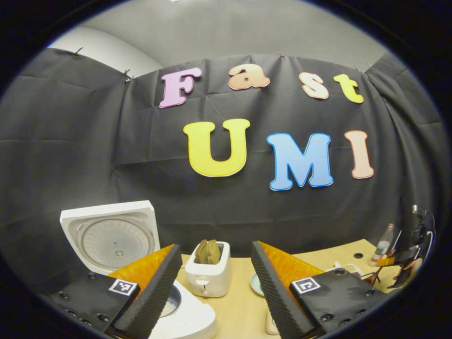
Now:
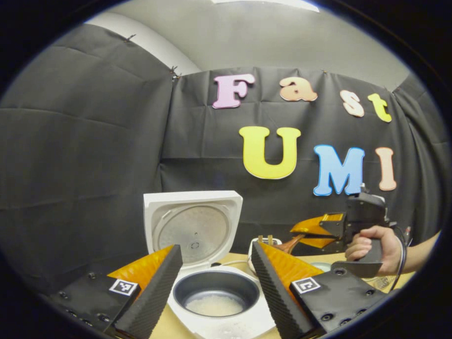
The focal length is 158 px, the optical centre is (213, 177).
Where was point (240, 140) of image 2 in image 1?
[185, 138]
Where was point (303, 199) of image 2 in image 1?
[260, 196]
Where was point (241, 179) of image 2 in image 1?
[191, 179]
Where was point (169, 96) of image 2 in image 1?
[120, 102]
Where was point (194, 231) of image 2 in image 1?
[112, 241]
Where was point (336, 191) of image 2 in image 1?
[298, 183]
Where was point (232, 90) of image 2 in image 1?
[178, 87]
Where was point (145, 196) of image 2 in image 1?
[63, 212]
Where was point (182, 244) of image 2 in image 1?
[106, 252]
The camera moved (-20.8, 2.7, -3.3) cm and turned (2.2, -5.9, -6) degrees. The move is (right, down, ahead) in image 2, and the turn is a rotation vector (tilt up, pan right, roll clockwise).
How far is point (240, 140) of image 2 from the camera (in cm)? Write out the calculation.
Match in image 1: (185, 138)
Lens distortion: too large to triangulate
Depth ≈ 93.0 cm
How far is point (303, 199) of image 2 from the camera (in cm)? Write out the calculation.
Match in image 1: (260, 196)
Lens distortion: too large to triangulate
Depth ≈ 79.1 cm
